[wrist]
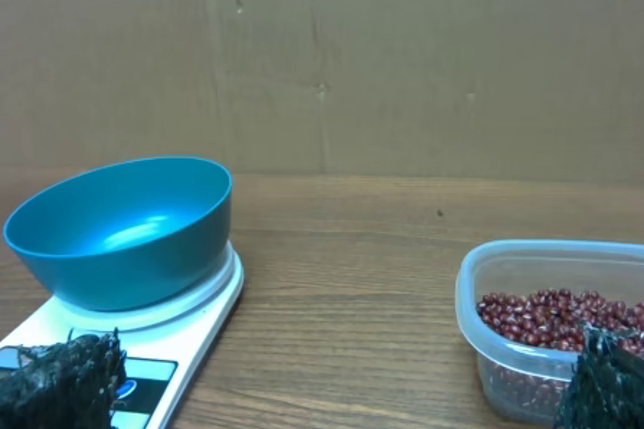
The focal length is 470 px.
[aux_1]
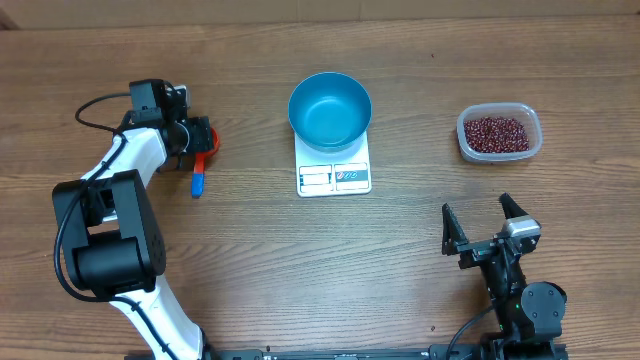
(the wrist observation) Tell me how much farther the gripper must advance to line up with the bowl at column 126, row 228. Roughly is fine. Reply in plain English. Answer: 308 mm from the fingertips.
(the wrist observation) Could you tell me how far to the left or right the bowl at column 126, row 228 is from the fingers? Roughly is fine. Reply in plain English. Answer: 214 mm left, roughly.
